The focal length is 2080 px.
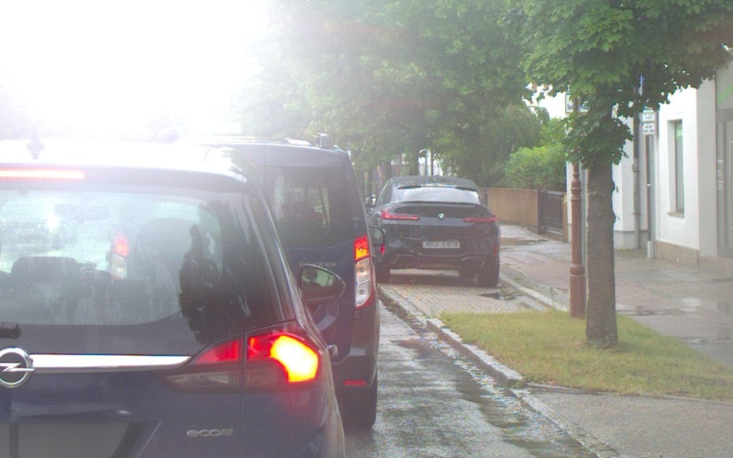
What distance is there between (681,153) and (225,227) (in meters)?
32.1

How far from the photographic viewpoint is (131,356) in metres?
5.33

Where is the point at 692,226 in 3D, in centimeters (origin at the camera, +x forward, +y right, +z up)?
(3586, 558, 4)

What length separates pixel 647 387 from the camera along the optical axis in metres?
15.2

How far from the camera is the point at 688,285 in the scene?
29508 mm

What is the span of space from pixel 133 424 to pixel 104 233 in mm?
501

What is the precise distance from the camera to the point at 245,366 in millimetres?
5460

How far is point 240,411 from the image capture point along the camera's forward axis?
5386 millimetres

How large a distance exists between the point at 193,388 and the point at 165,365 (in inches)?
3.8

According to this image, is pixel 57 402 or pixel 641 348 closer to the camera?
pixel 57 402

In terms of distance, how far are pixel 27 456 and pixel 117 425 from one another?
10.7 inches

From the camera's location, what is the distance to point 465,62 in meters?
43.3

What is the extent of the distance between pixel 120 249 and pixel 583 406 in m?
9.18

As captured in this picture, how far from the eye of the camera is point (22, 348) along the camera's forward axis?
5.32m

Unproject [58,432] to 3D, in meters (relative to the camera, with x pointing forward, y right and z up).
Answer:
(5.36, -0.80, -0.53)

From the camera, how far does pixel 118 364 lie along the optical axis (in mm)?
5341

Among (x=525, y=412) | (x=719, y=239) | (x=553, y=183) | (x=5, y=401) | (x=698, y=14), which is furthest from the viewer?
(x=553, y=183)

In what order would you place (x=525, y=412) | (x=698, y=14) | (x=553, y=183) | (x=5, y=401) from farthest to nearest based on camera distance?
(x=553, y=183), (x=698, y=14), (x=525, y=412), (x=5, y=401)

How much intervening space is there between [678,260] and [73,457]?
31.8 m

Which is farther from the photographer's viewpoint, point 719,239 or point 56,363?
point 719,239

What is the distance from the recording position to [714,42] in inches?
649

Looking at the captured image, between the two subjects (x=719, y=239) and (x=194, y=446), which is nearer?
(x=194, y=446)

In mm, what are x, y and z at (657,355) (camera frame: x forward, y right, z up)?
(17608, 2447, -1061)
